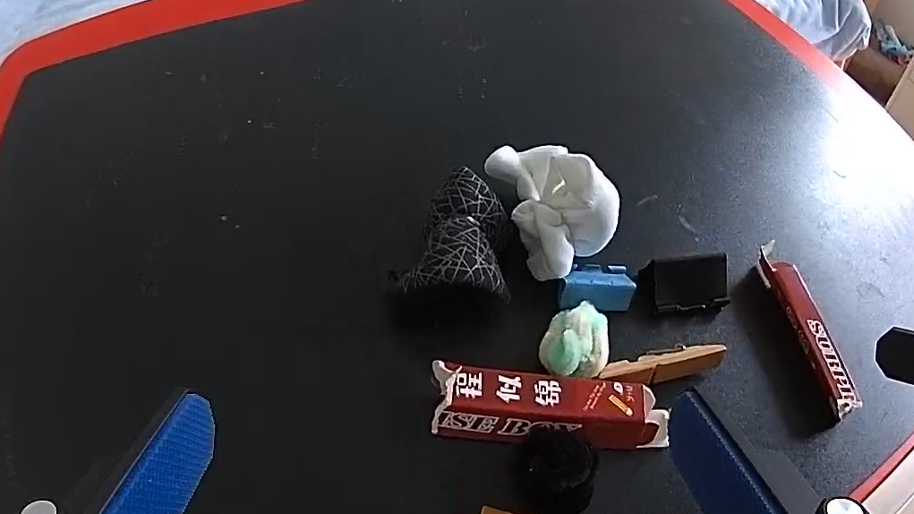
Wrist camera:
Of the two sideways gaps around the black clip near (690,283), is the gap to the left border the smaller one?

no

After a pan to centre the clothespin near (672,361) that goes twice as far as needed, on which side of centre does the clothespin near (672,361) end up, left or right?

left

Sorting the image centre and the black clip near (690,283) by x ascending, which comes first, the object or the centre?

the centre

